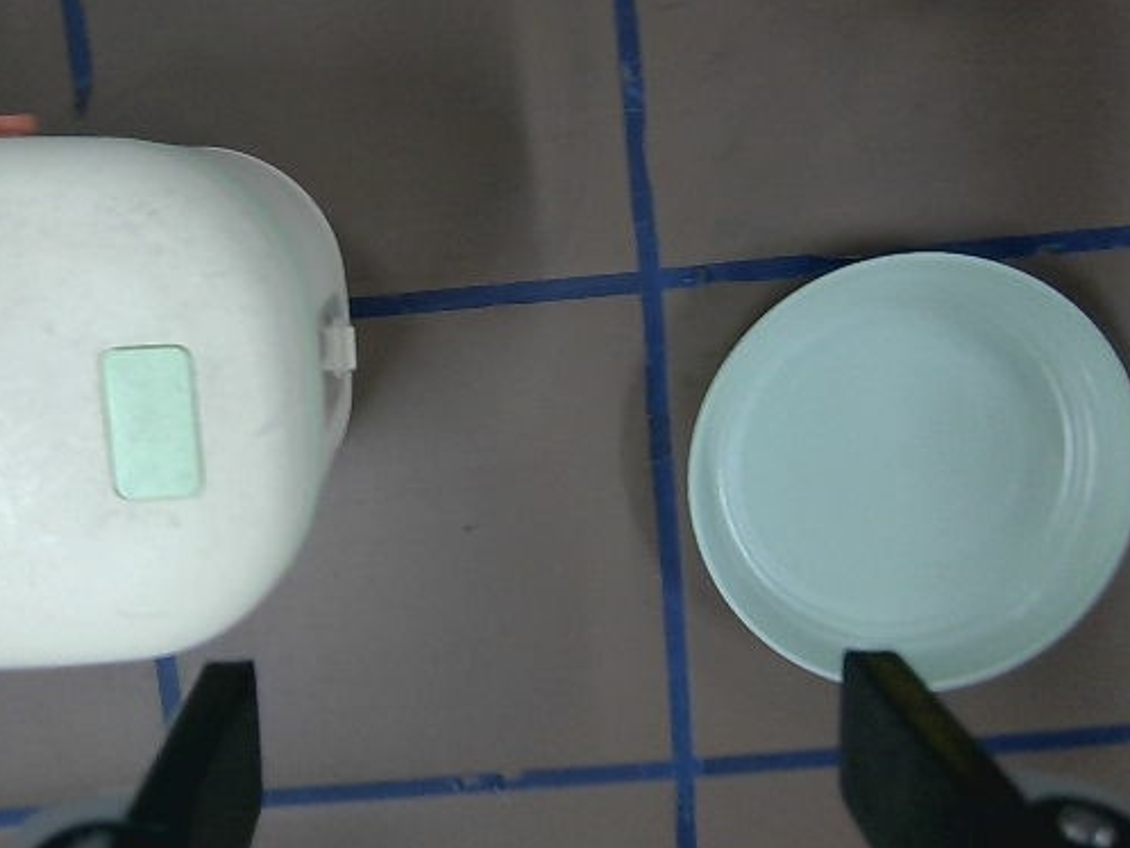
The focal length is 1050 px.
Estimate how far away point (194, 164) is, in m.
0.314
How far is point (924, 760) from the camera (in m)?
0.128
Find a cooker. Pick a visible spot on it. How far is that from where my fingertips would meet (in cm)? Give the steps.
Where the fingertips would meet: pixel (545, 693), depth ≈ 16.0 cm
Cooker: pixel (32, 400), depth ≈ 30.0 cm
Forward = object depth − fingertip depth = 30.0 − 16.0 = 14.0 cm
Right of the fingertips ≈ -13.7 cm
Down from the fingertips ≈ -3.1 cm
Total distance = √(forward² + right² + down²) = √(14.0² + (-13.7)² + (-3.1)²) = 19.8 cm
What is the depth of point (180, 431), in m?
0.302
